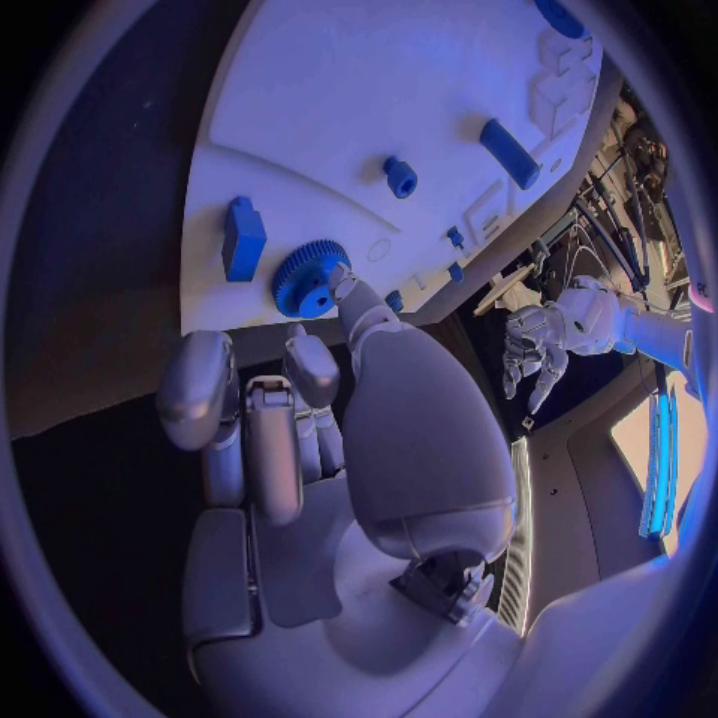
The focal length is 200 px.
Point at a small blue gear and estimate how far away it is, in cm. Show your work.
Location: (299, 287)
Edges: (292, 316), (326, 240)
Apparent span = sqrt((326 - 292)^2 + (316 - 240)^2) = 83 px
True span ≈ 5.1 cm
Distance from the camera = focal length * true span / apparent span = 200 * 5.1 / 83 = 12.3 cm
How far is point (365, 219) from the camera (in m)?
0.12
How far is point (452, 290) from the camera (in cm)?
43.6
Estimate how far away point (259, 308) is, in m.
0.14
